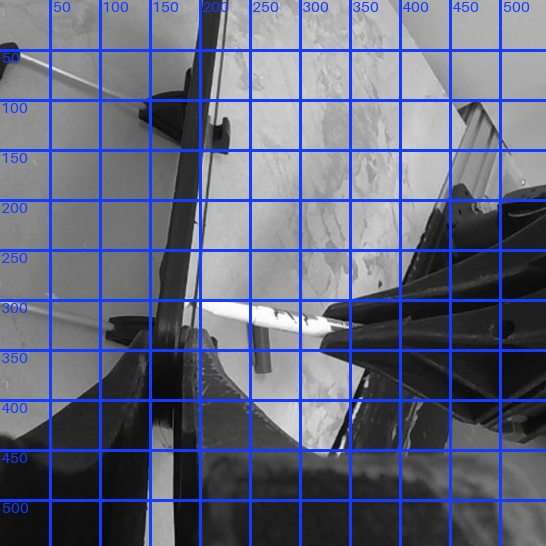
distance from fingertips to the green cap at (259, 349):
243 millimetres
